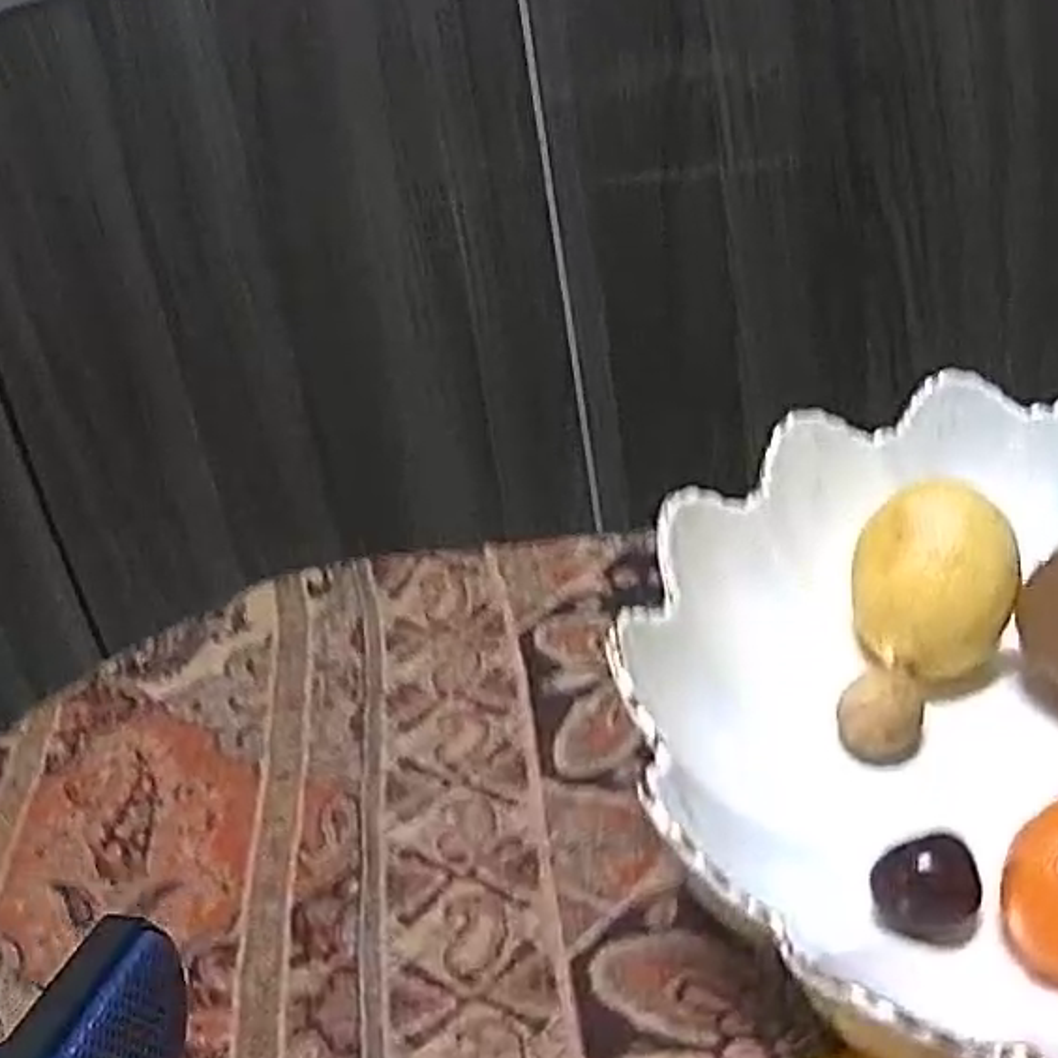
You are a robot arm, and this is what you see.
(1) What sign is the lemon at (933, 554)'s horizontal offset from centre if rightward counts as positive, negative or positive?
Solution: positive
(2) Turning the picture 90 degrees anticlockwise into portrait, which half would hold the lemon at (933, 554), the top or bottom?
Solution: top
